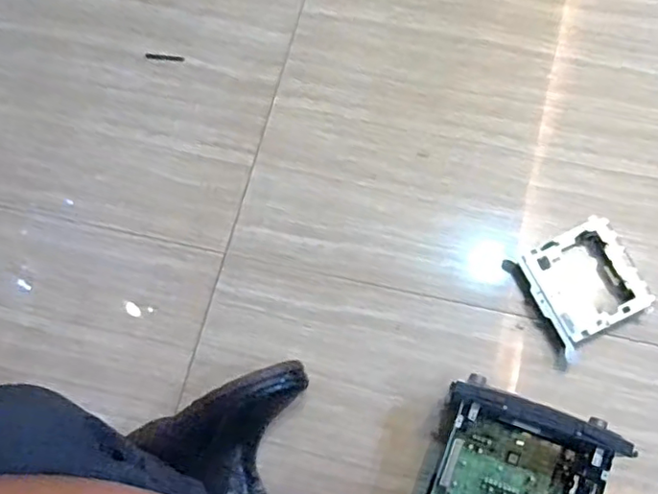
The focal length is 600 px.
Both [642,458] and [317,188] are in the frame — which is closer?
[642,458]

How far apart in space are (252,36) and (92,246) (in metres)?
0.41

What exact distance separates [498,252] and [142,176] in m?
0.54

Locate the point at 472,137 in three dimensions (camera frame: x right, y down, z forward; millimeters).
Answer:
(217, -160, 906)

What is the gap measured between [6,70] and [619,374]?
102.4cm

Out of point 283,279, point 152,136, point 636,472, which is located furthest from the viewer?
point 152,136

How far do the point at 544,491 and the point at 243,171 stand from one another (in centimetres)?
61.7

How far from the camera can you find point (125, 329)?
87.3 cm

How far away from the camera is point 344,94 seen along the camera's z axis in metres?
0.97

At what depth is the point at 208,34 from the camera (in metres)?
1.04

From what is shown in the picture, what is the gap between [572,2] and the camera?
979 mm

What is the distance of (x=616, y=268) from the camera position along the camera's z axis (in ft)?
2.60

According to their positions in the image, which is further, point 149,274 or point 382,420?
point 149,274

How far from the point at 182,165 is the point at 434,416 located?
0.53 metres

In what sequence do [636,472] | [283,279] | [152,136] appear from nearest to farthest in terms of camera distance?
[636,472], [283,279], [152,136]

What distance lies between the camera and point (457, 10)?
1.02m

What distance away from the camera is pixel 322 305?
84.3cm

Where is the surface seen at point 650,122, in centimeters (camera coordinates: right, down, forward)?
(47.2, -18.0, 86.2)

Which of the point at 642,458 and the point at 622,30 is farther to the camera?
the point at 622,30

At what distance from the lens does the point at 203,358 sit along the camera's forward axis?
83.3cm

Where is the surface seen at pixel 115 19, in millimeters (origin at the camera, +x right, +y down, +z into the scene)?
(-336, -357, 1060)

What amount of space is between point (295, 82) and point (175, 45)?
216 mm

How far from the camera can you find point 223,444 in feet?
2.39
